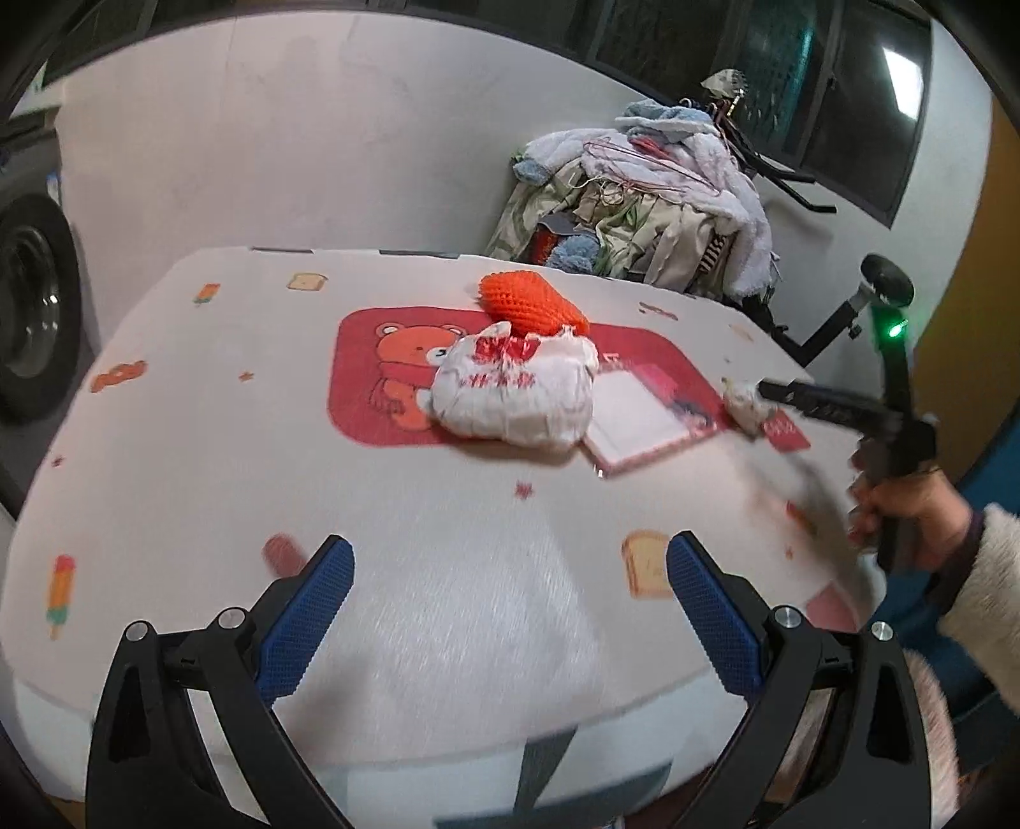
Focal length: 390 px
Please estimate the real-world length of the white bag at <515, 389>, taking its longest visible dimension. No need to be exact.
11 cm
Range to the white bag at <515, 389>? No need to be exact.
24 cm
